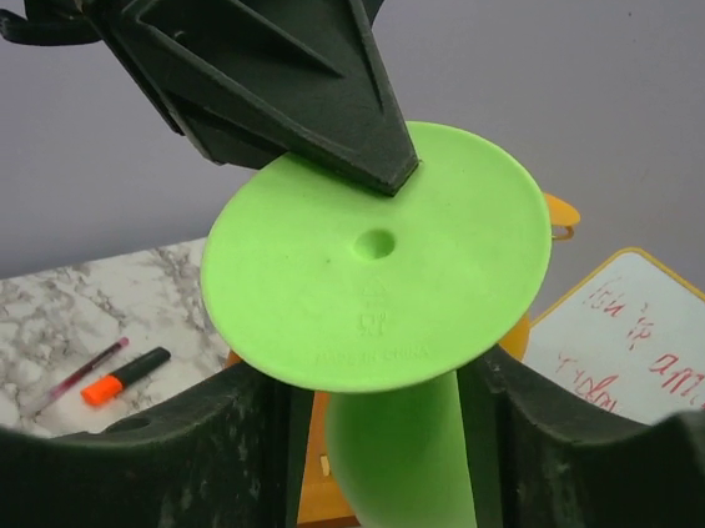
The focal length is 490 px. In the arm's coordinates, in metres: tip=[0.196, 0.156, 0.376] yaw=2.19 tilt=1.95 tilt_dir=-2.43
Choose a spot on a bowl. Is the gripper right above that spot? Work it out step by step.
Bowl: pixel (401, 476)
Where the gripper would land: (384, 331)
Offset right in the image ≈ 0.014 m
Offset up in the image ≈ -0.018 m
Image right, in the arm's axes = (cos(yaw), sin(yaw)) = (cos(2.19), sin(2.19)) = (-0.580, 0.814)
Image up, in the arm's axes = (-sin(yaw), cos(yaw)) = (-0.814, -0.580)
Move = offset right * image right + offset up * image up = 0.014 * (-0.580, 0.814) + (-0.018) * (-0.814, -0.580) = (0.007, 0.022) m
New position = tip + move = (0.196, 0.156) + (0.007, 0.022) = (0.203, 0.178) m
Distance to move = sqrt(0.007^2 + 0.022^2) = 0.023 m
Lined up (within 0.02 m)? 0.023 >= 0.02, so no
